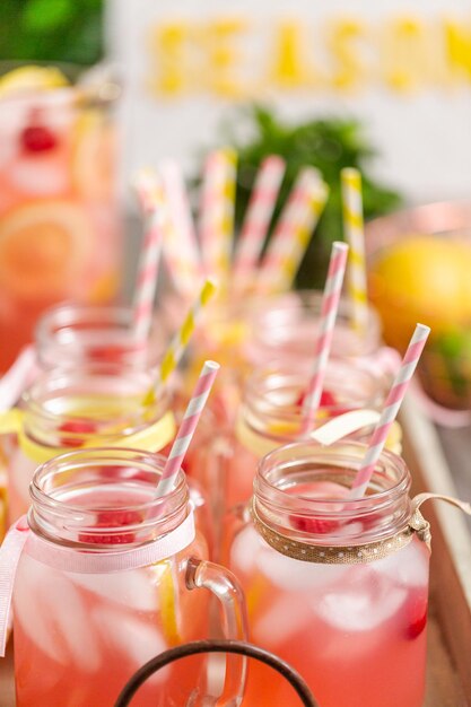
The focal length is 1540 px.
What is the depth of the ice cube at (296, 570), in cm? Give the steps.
Edges: (255, 556), (340, 578)
True size ≈ 3.7 cm
Apparent size = √((340 − 255)² + (578 − 556)²) = 88 px
Depth = focal length × true size / apparent size = 1540 × 3.7 / 88 = 64.8 cm
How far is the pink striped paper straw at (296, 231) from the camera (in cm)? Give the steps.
Edges: (318, 170), (266, 295)
True size ≈ 9.1 cm
Apparent size = √((318 − 266)² + (295 − 170)²) = 135 px
Depth = focal length × true size / apparent size = 1540 × 9.1 / 135 = 103.8 cm
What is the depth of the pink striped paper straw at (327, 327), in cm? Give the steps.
Edges: (341, 241), (305, 437)
True size ≈ 9.9 cm
Apparent size = √((341 − 305)² + (437 − 241)²) = 199 px
Depth = focal length × true size / apparent size = 1540 × 9.9 / 199 = 76.6 cm
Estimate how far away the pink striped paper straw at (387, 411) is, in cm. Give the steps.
Edges: (424, 325), (354, 498)
True size ≈ 8.2 cm
Apparent size = √((424 − 354)² + (498 − 325)²) = 187 px
Depth = focal length × true size / apparent size = 1540 × 8.2 / 187 = 67.5 cm
